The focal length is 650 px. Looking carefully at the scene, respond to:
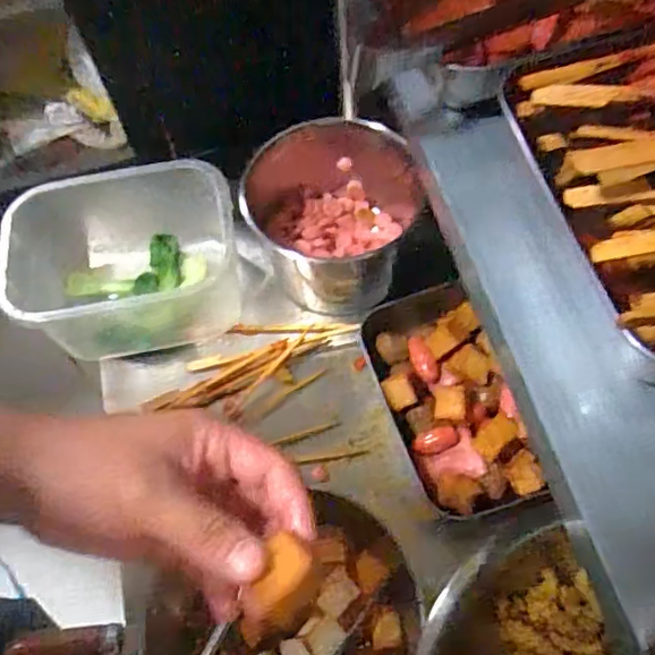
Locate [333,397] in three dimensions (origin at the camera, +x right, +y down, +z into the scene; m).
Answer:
(0.006, 0.062, 0.576)

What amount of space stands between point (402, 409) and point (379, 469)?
5.6 cm

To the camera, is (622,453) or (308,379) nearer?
(622,453)

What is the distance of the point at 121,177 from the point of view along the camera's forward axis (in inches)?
22.94

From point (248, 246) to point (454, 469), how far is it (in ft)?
0.99

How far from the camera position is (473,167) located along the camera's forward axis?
0.35 meters

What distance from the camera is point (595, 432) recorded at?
0.30 metres

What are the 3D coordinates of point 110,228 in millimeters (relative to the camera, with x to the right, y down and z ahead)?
(-205, -94, 628)

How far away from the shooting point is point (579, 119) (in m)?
0.32

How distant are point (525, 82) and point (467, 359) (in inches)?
10.49

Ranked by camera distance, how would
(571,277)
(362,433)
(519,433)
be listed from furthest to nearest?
(362,433) > (519,433) > (571,277)

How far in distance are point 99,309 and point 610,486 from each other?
0.39 metres

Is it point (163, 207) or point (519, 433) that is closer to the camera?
point (519, 433)

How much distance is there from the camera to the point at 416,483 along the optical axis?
53.4 cm

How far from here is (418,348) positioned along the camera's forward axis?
1.817 feet

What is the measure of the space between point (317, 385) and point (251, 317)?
0.340 feet

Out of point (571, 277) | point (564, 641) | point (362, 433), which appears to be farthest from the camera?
point (362, 433)

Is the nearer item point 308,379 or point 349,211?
point 308,379

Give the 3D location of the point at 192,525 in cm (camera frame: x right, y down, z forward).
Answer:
(-5.6, 8.2, 27.3)

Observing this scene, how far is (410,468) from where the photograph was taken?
0.54 m

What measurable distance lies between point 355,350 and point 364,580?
0.20 m

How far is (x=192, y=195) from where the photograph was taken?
1.986ft

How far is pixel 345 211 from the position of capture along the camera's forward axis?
651 millimetres
